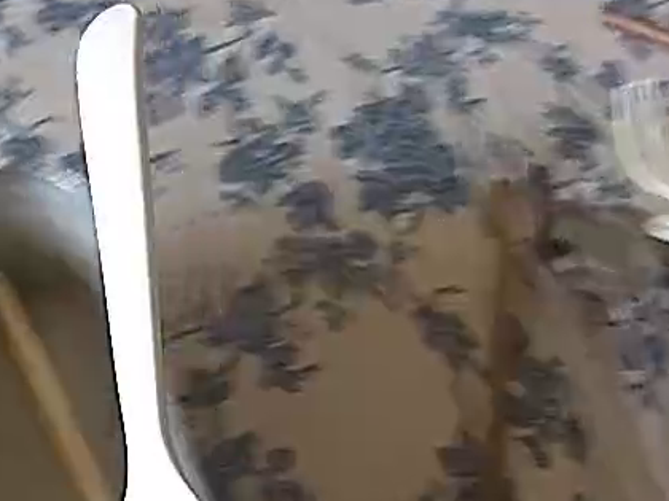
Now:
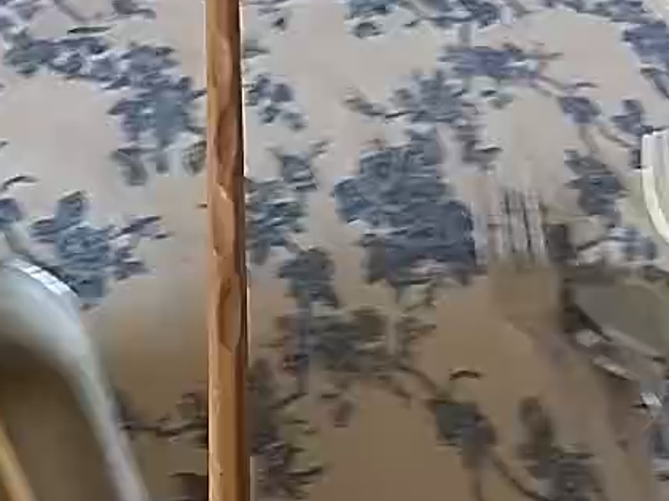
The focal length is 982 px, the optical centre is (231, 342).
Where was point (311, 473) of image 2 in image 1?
[307, 370]
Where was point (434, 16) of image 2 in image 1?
out of view
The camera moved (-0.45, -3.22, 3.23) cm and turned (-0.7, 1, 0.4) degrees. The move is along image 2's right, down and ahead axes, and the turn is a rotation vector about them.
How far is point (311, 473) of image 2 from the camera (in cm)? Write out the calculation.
Same point in image 1: (307, 370)
Lens distortion: small
Without the rotation = (307, 370) rotated by (0.7, -1, -0.4) degrees = (290, 357)
Parallax in y = 357 - 473 = -116 px
Pixels from centre = 357 - 342 = 15 px
Depth = (focal length * move down - pixels from centre * move ahead) / parallax = (982 * (-3.22) - 15 * 3.23) / (-116) = (-3162.04 - 48.45) / (-116) = -3210.49 / (-116) = 27.7 cm
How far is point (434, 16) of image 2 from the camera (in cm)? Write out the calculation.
Same point in image 1: out of view, so can't triangulate
Depth ~ 39.5 cm
